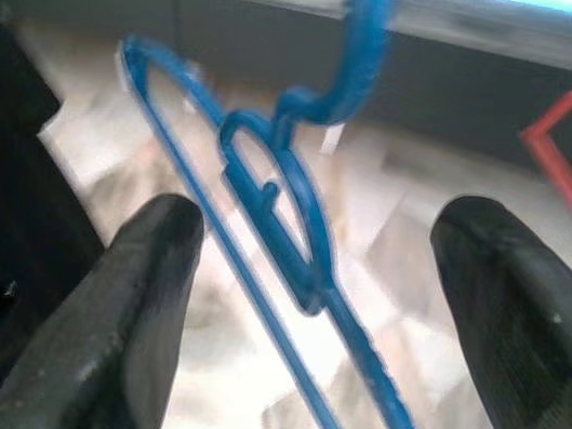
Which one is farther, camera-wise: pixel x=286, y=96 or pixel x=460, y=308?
pixel x=286, y=96

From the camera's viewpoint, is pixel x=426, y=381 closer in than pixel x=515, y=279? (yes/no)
no

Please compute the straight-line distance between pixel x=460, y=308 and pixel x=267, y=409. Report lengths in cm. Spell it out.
seventy-seven centimetres

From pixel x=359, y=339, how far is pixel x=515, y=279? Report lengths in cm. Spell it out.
six centimetres

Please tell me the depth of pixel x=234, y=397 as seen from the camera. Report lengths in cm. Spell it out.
seventy-eight centimetres

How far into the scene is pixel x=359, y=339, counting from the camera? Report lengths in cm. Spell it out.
twelve centimetres

